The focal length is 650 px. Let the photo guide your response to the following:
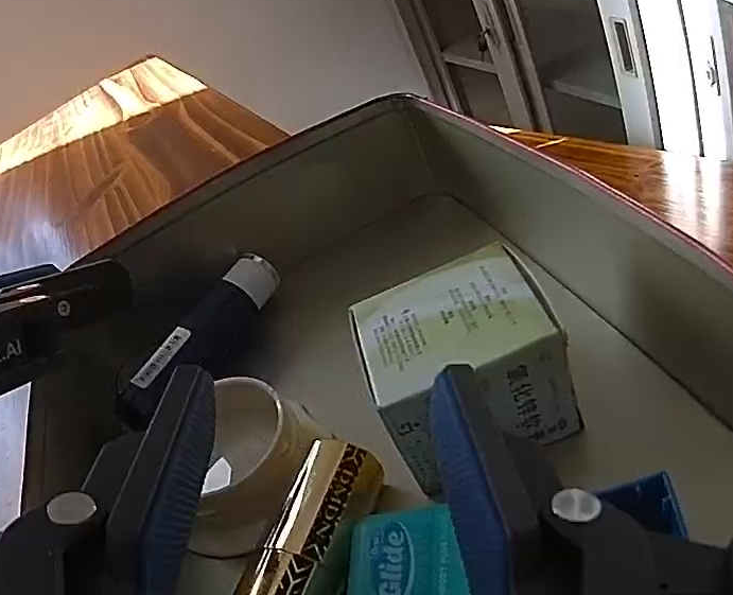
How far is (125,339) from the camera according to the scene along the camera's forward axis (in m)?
0.284

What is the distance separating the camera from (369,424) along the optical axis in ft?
0.717

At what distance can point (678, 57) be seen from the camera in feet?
2.850

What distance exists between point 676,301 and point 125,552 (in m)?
0.150

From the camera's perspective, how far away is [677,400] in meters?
0.179

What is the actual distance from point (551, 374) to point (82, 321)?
14.0 cm

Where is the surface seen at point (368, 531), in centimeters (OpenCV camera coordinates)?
(0.1, 6.2, 16.6)

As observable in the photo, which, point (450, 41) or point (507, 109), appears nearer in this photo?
point (507, 109)

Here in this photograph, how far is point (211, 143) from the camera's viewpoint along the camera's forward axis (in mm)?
476

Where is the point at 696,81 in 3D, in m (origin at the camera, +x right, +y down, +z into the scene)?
(0.511, -0.313, 0.868)

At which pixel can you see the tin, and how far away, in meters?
[705, 257], 0.143 meters

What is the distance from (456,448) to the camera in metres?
0.097

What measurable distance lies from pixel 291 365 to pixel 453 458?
0.162 meters

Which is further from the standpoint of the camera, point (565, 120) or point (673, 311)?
point (565, 120)

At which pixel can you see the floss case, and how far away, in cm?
(402, 584), 15.0 cm

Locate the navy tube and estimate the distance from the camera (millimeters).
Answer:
[217,321], 251 millimeters

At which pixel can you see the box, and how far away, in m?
(449,328), 0.172 m

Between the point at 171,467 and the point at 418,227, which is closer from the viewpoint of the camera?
the point at 171,467

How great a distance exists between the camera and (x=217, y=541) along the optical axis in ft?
0.635

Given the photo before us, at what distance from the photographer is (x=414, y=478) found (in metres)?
0.180

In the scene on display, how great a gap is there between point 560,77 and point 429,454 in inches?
48.89
